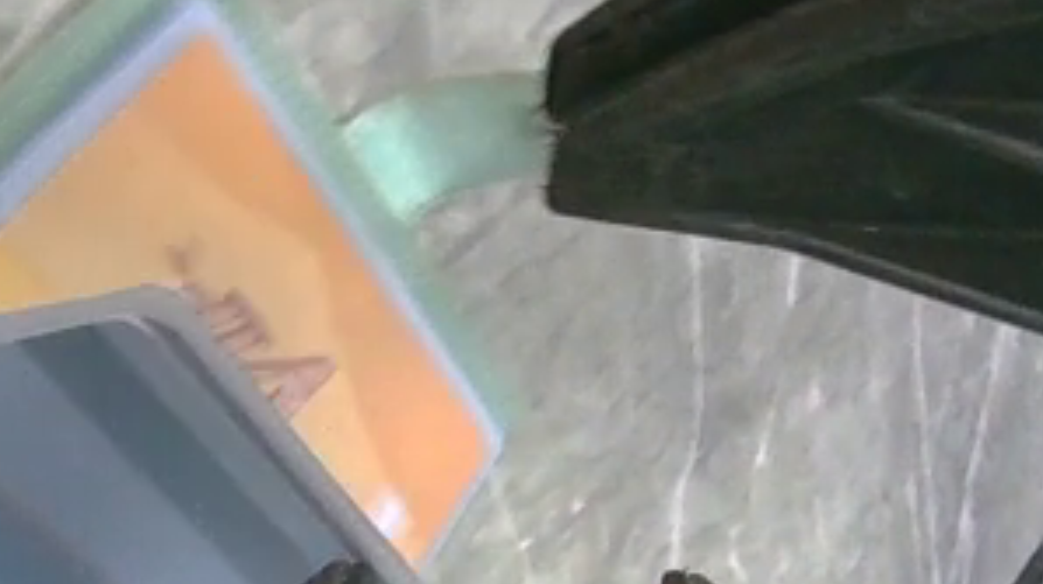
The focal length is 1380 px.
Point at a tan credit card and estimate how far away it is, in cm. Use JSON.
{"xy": [194, 197], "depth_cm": 20.3}
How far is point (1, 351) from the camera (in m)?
0.167
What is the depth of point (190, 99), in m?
0.205
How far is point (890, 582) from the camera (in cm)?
39.3
